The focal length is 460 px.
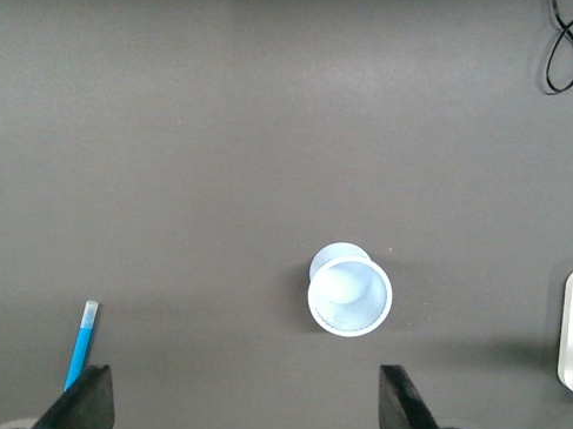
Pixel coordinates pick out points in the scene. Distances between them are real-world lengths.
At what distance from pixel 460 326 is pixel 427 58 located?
13.49 inches

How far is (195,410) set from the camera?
0.610 metres

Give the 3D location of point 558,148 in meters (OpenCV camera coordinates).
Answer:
(0.335, -0.081, 0.574)

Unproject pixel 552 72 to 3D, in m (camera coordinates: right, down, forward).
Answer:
(0.321, -0.172, 0.563)

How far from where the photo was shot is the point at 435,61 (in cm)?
55.8

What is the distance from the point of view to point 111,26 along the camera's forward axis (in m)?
0.545

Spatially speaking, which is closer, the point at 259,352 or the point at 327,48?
the point at 327,48

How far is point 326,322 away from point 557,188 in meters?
0.341

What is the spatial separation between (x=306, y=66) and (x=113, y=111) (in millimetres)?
244

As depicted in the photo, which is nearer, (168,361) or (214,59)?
(214,59)

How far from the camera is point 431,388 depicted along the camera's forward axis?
0.611 meters

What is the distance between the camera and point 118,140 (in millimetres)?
563

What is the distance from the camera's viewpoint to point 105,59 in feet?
1.804

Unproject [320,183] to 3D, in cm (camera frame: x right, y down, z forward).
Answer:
(4.2, -3.8, 57.4)

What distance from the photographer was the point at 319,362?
0.604 meters

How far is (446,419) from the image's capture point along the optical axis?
617 mm

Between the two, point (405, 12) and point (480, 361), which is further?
point (480, 361)

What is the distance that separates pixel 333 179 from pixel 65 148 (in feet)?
1.116

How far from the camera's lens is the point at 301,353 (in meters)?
0.602

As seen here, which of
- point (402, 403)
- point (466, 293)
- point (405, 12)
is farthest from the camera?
point (466, 293)

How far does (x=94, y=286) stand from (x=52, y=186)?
0.460ft

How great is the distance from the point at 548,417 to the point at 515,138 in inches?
14.92

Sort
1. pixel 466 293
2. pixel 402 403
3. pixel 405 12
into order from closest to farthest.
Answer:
pixel 402 403, pixel 405 12, pixel 466 293
